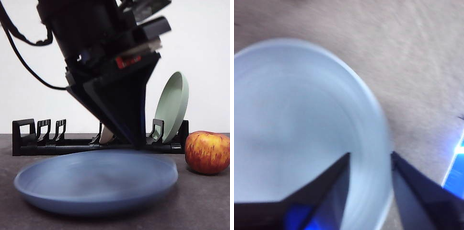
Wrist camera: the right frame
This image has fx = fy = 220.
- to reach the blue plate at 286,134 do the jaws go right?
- no
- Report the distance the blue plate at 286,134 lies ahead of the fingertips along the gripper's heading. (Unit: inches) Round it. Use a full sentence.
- The blue plate at 286,134 lies ahead of the gripper tips, along the gripper axis, by 3 inches.
